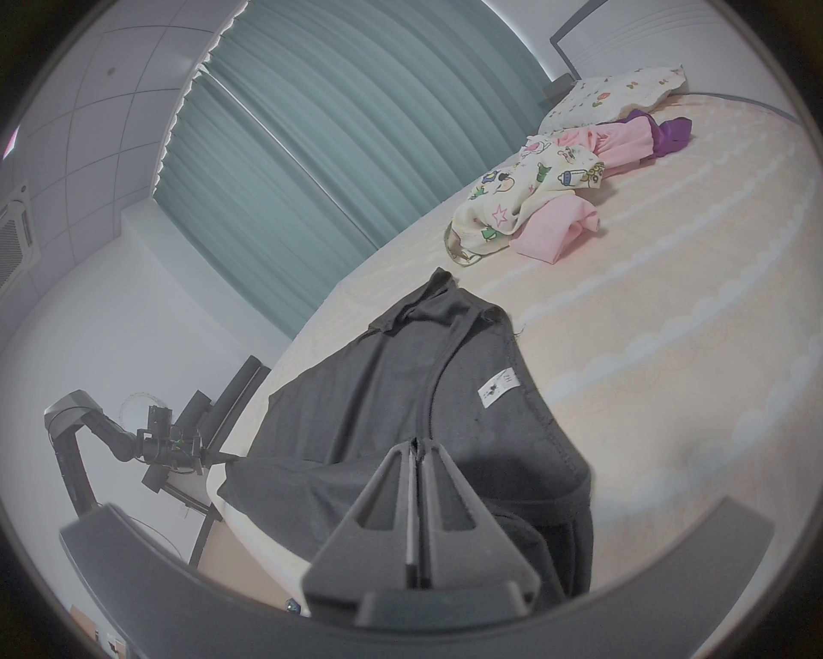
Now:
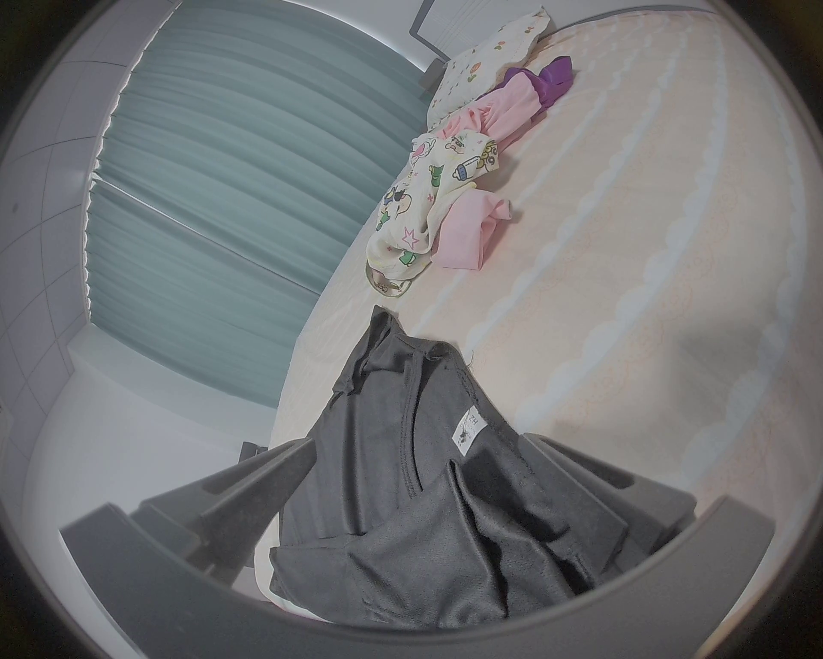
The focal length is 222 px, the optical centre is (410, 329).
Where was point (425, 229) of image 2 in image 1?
[516, 213]
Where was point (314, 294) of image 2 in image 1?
[374, 247]
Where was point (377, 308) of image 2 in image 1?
[440, 269]
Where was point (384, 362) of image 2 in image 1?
[435, 311]
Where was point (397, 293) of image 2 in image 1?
[464, 263]
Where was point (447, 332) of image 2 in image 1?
[504, 304]
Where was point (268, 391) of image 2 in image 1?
[293, 323]
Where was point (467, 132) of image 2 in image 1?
[581, 148]
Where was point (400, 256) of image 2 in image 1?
[483, 230]
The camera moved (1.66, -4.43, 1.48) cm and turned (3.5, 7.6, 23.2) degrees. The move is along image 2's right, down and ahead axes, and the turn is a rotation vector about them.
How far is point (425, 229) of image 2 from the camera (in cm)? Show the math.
Match in image 1: (516, 213)
Lens distortion: too large to triangulate
Depth: about 24.5 cm
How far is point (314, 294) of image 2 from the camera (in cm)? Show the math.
Match in image 1: (374, 247)
Lens distortion: small
With the camera's turn undone = (374, 247) rotated by (-3.5, -7.6, -23.2) degrees = (317, 286)
Shift in y = 286 - 294 = -8 px, too small to triangulate
Depth: about 164.8 cm
